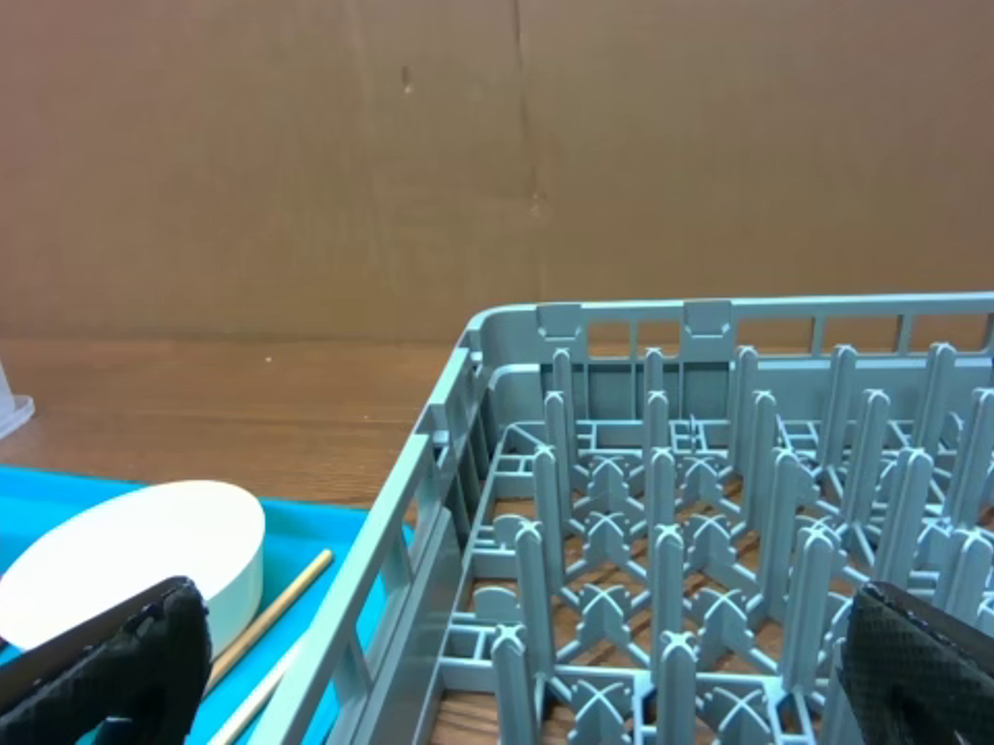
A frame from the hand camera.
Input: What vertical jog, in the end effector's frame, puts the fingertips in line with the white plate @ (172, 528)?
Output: Down: 5.9 inches.
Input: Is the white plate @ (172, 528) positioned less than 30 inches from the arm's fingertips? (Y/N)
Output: Y.
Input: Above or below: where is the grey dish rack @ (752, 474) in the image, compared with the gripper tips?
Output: Above.
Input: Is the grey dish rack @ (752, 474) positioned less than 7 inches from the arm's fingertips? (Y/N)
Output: N.
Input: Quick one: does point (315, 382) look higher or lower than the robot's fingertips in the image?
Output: Higher.
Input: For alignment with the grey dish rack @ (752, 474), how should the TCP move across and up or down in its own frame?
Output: Right: 4.8 inches, down: 5.2 inches.
